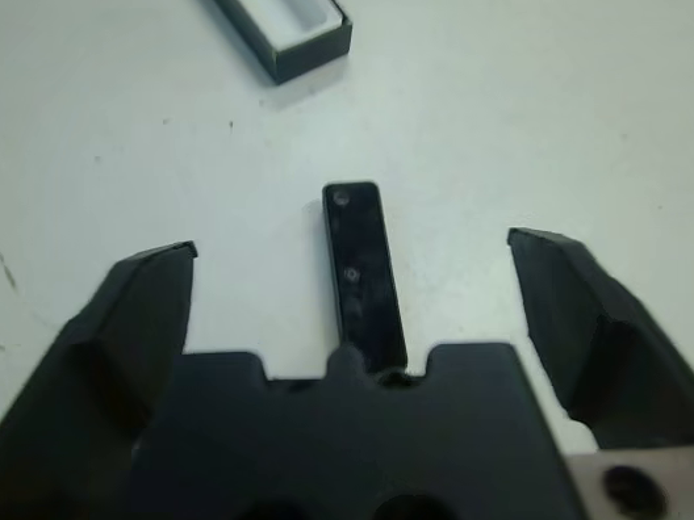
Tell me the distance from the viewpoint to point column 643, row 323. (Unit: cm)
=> 7.1 centimetres
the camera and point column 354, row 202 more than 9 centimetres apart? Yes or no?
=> Yes
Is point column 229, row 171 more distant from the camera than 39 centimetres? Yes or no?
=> No
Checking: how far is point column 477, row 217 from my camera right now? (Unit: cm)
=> 20.4 centimetres
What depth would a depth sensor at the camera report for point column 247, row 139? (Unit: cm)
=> 20.0 centimetres
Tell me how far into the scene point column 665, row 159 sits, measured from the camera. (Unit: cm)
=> 22.9 centimetres
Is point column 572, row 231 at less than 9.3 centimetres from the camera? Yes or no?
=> No
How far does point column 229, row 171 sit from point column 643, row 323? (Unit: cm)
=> 17.6 centimetres
